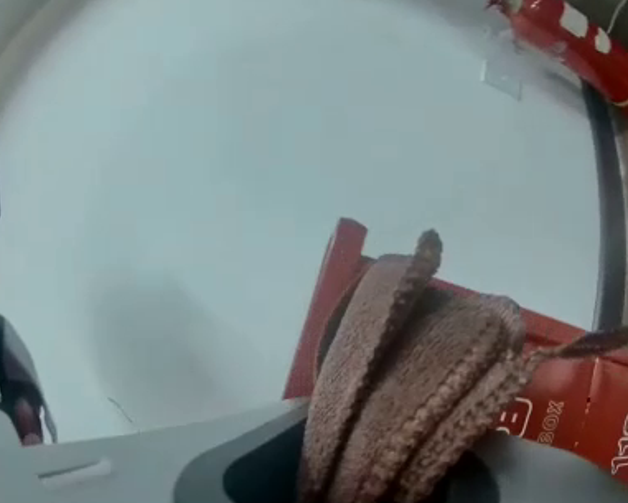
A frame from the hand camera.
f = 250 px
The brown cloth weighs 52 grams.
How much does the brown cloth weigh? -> The brown cloth weighs 52 grams.
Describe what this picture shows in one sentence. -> A gripper is holding a folded brown cloth over a red box on a white surface, with another red object in the top right corner.
distance from the spot at (292,206) to the brown cloth at (401,363) (centimetres)? Roughly is fine. Number only. -> 36
Would you say the brown cloth at (401,363) lies more than 9.9 centimeters from where the camera is? (Y/N) -> N
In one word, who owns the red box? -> Unknown
What's the depth to the spot at (292,206) (centimetres)? Roughly is fine. Number only. -> 40
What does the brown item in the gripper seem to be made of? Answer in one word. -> Fabric
